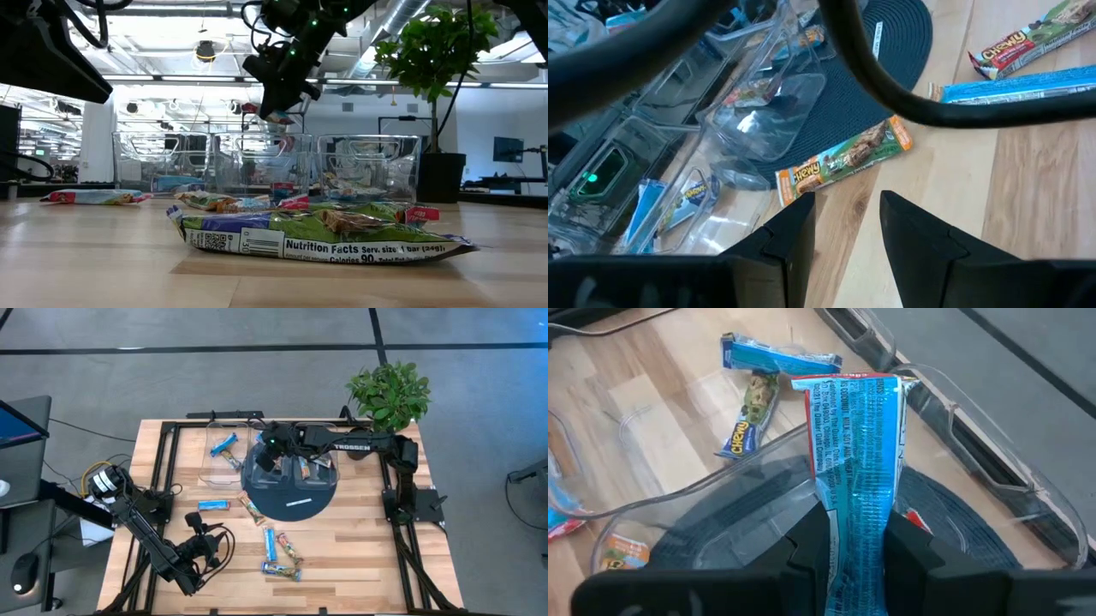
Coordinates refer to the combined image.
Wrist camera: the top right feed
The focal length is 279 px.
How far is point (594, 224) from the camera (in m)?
0.424
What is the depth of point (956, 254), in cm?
6.0
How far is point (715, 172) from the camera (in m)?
0.365
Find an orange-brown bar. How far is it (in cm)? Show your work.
Location: (843, 158)
Endpoints: (778, 188), (906, 129)
Apparent size = √((906 - 778)² + (188 - 129)²) = 141 px
Real size ≈ 13.8 cm
Depth = focal length × real size / apparent size = 279 × 13.8 / 141 = 27.3 cm
